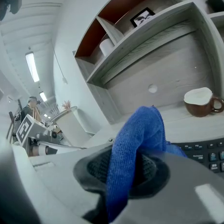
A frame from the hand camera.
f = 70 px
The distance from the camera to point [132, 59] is 12.1 inches.
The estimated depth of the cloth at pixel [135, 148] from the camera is 3.0 inches.
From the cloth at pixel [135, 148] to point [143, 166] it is 1.1 inches.
